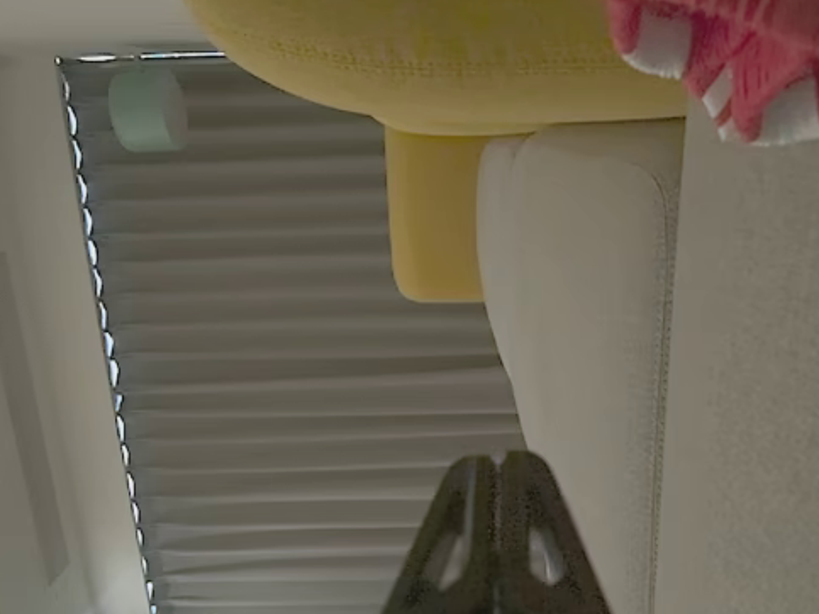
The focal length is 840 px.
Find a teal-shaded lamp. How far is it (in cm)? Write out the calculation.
Pixel: (144, 97)
Edge pixels: (146, 63), (146, 151)
Apparent size = 151 - 63 = 88 px
Physical size ≈ 31.7 cm
Depth = focal length × physical size / apparent size = 840 × 31.7 / 88 = 302.6 cm
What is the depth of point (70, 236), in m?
3.77
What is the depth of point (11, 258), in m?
3.68
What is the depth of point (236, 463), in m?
4.15
